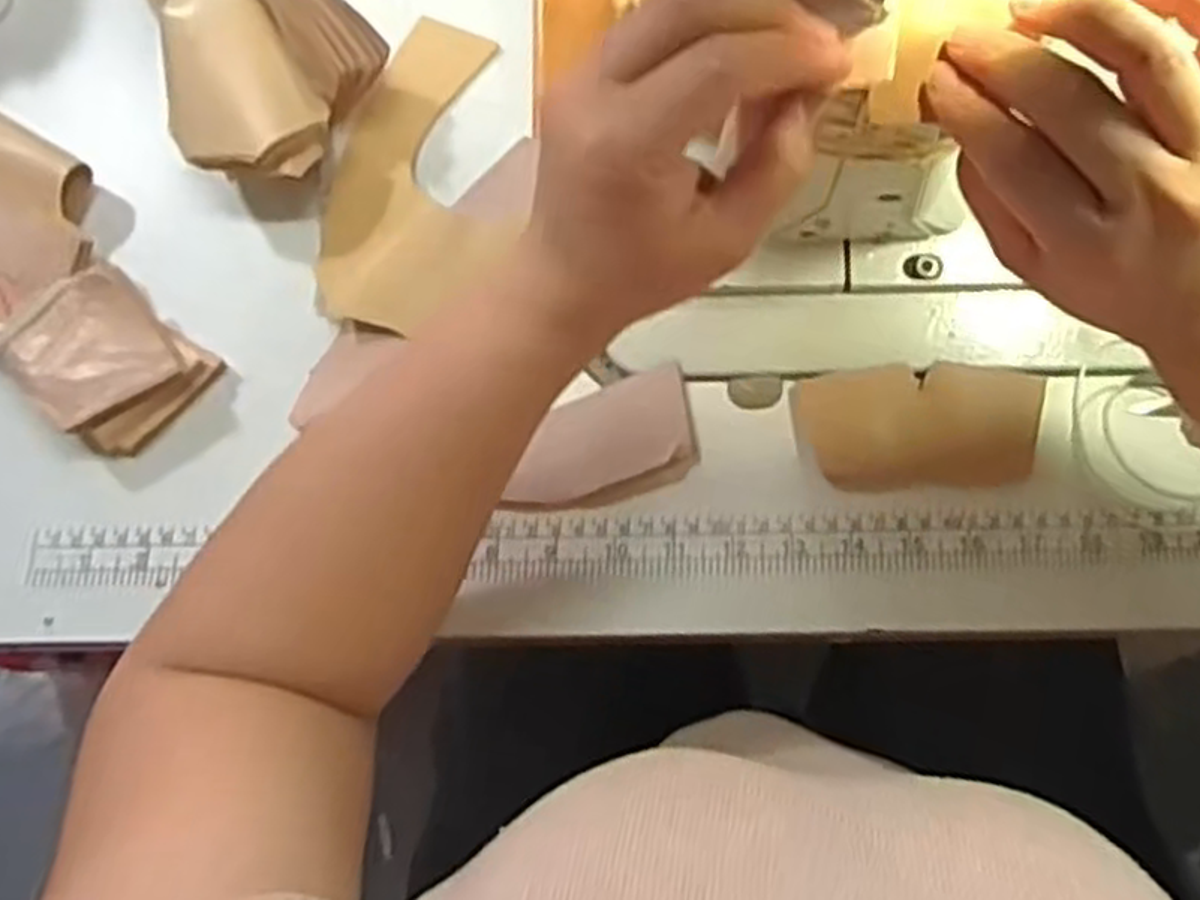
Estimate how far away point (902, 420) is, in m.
0.477
